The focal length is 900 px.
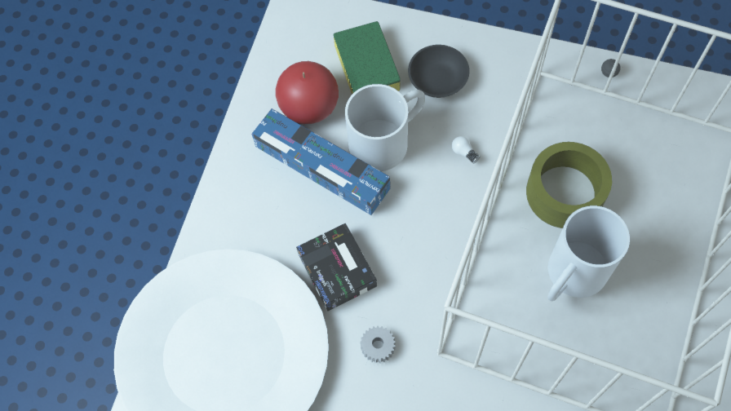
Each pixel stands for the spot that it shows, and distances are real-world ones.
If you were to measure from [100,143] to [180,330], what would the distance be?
997 millimetres

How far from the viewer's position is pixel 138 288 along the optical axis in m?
1.850

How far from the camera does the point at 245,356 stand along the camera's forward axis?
108.8 centimetres

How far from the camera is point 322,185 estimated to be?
3.856ft

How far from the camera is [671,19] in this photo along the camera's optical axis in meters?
1.038

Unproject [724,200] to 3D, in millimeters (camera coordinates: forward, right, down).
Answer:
(1146, 458, -7)

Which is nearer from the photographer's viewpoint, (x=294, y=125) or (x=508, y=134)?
(x=508, y=134)

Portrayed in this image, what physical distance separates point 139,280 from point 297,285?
33.33 inches

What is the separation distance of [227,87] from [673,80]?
1097mm

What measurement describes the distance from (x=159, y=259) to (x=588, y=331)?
3.451 ft

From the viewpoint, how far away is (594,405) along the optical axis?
105.5 cm

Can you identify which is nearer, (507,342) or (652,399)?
(652,399)

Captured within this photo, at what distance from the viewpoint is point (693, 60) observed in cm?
202.3

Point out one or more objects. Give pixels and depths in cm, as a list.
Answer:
- ball [609, 68]: 121.1 cm
- gear [374, 337]: 108.0 cm
- box [336, 267]: 110.3 cm

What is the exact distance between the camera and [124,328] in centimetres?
108.9

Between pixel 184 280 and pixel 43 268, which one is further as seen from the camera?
pixel 43 268

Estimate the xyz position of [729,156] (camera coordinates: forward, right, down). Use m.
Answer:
(1.178, 0.478, -0.065)

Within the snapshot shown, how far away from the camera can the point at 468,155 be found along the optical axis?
1.174 meters
